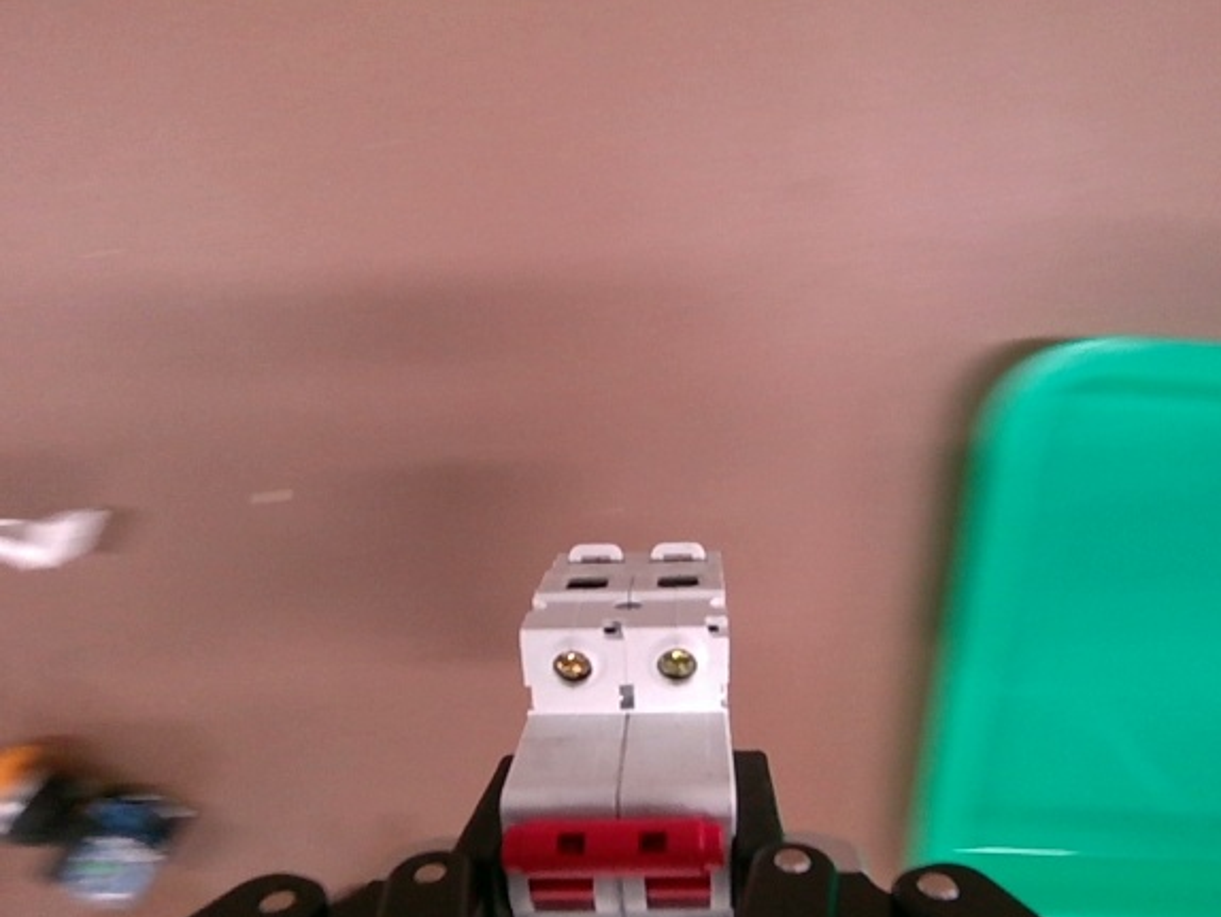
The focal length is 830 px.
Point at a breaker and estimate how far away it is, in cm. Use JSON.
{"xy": [617, 798], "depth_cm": 12.1}
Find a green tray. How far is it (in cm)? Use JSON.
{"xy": [1141, 752], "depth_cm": 36.0}
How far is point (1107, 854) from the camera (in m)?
0.375
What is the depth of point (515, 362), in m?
0.308
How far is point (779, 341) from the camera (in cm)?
30.6
